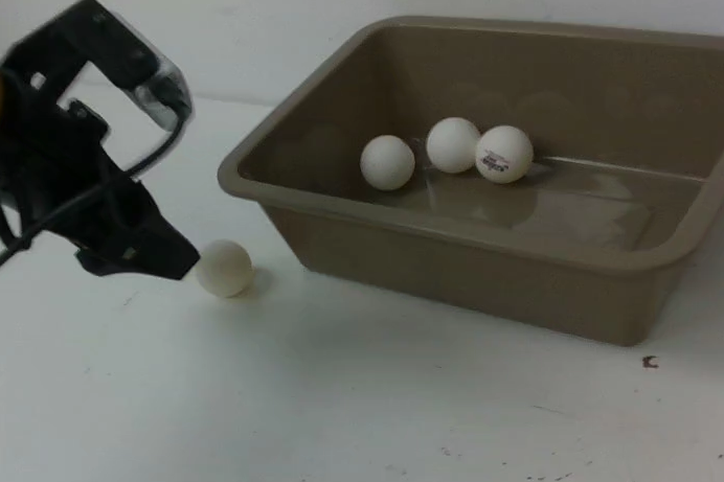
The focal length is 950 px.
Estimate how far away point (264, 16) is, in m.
0.811
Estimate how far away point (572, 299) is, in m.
0.528
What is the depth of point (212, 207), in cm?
76.3
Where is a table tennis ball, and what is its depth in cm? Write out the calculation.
Position in the image: (388, 156)
Edges: (367, 182), (405, 144)
Span in the image = √((405 − 367)² + (182 − 144)²) = 54 px
Actual span ≈ 3.9 cm
Depth = focal length × actual span / span in the image = 950 × 3.9 / 54 = 68.6 cm
